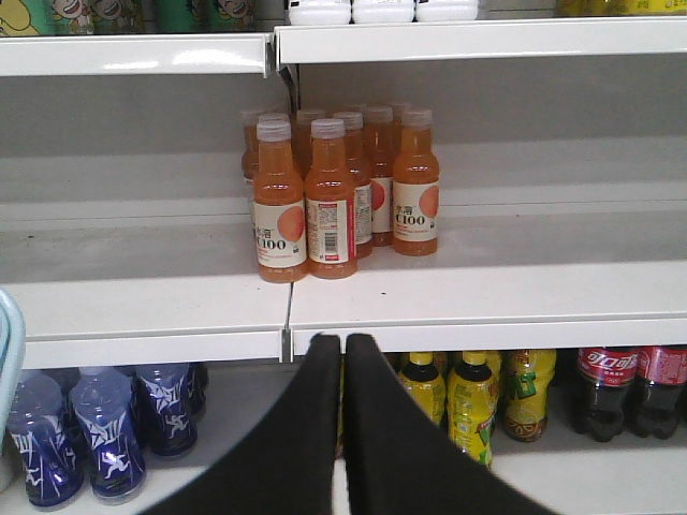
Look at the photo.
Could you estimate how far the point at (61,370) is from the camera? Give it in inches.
Estimated at 28.0 inches.
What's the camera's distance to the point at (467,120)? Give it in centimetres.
Somewhere near 84.0 centimetres.
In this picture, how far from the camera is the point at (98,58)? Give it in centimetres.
Roughly 45.4 centimetres.
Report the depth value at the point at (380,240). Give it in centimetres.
77.0 centimetres, roughly.
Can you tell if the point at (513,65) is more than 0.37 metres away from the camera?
yes
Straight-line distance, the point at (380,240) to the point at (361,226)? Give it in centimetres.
It's about 6.6 centimetres.
